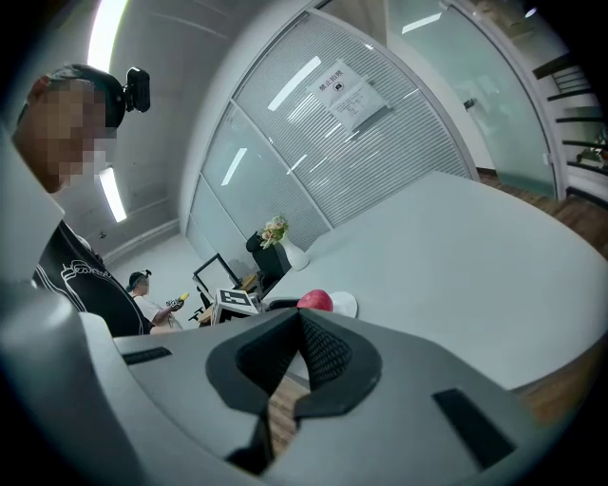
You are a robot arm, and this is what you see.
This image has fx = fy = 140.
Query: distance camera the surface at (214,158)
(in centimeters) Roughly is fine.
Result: 151 cm
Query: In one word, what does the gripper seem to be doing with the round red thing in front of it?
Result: Grasping
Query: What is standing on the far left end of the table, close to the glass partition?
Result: A white vase with flowers
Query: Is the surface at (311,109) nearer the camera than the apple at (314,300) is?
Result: no
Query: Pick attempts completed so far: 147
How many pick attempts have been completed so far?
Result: So far, 147 pick attempts have been completed.
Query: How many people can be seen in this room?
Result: Two people can be seen.
